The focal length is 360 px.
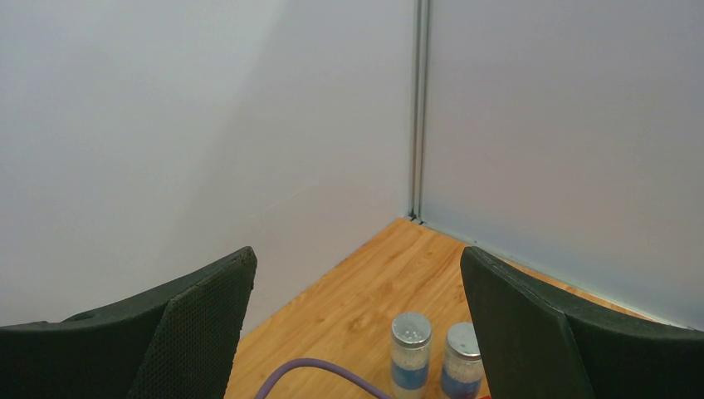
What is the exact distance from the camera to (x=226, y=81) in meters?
0.515

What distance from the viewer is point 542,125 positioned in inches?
29.07

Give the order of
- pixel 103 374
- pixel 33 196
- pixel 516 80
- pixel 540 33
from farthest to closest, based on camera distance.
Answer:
pixel 516 80 → pixel 540 33 → pixel 33 196 → pixel 103 374

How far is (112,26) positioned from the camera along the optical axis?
39.5 centimetres

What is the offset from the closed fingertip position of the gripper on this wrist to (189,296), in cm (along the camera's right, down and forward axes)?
(-4.3, 0.5, -5.8)

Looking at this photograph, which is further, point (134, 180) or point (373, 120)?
point (373, 120)

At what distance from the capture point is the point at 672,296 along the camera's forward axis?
0.715 meters

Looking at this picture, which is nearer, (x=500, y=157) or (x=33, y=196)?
(x=33, y=196)

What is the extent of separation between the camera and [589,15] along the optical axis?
0.615 meters

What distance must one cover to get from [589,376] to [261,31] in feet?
1.900

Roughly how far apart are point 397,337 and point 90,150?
0.454m

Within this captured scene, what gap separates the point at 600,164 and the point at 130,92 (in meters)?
0.801

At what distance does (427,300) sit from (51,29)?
0.710m

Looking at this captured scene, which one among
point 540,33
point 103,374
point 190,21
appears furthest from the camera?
point 540,33

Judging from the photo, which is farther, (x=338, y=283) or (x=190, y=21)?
(x=338, y=283)

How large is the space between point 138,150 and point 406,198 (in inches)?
28.00

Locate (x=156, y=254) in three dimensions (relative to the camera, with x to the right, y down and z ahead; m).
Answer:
(-0.291, 0.074, 0.513)

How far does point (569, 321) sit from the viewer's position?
0.241ft

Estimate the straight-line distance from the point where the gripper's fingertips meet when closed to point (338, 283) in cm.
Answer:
67.7

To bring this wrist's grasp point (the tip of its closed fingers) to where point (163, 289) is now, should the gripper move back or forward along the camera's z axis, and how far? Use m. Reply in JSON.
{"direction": "back", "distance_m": 0.056}

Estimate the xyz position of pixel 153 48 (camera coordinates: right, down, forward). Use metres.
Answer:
(-0.250, -0.188, 0.432)

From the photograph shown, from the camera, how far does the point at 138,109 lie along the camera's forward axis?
0.440m

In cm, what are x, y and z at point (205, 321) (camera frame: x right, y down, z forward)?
(-4.4, 3.4, 10.2)

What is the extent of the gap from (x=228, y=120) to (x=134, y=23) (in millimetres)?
166

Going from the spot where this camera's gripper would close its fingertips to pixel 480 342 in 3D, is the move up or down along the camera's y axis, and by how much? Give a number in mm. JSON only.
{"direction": "down", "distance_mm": 30}

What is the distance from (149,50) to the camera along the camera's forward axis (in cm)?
42.9

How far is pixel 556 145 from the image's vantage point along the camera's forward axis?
73.7 centimetres
